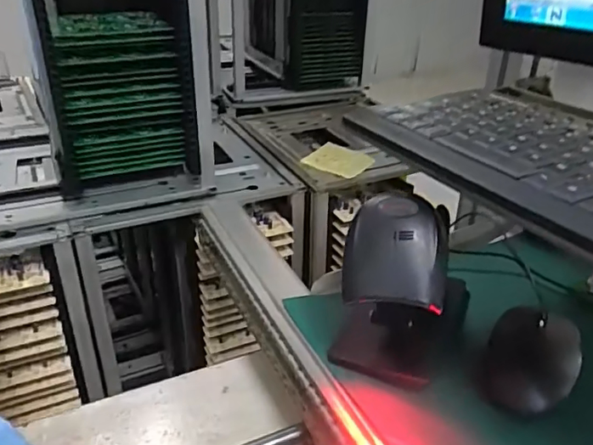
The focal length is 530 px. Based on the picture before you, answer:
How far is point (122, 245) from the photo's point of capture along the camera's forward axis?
157.3 cm

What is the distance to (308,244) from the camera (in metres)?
0.818

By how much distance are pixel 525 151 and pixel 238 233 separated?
336 millimetres

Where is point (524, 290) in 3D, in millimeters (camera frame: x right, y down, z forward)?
(213, 63, 493)

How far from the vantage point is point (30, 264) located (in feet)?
2.168

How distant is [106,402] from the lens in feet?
1.676

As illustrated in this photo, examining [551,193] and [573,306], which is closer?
[551,193]

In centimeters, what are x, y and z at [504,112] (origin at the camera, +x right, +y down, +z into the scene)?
(15.8, -8.4, 40.1)

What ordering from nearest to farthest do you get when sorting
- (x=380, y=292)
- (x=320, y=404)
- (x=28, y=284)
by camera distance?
1. (x=380, y=292)
2. (x=320, y=404)
3. (x=28, y=284)

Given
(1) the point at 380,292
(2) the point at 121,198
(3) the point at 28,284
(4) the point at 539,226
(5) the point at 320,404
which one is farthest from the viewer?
(2) the point at 121,198

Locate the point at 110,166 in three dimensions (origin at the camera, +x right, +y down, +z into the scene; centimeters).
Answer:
(-24.9, -7.6, 70.6)

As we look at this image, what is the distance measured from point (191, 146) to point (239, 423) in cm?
38.5

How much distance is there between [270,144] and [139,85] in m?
0.305

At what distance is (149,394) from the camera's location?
523 mm

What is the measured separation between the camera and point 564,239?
0.860ft

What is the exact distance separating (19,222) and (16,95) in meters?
0.617

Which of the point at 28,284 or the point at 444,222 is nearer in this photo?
the point at 444,222

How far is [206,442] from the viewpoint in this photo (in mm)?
479

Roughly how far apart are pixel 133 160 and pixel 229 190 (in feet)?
0.460

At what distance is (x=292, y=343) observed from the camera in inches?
17.03

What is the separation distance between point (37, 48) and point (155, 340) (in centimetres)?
86.8

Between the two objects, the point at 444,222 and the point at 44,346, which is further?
the point at 44,346

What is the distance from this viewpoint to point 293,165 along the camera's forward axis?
2.800 feet
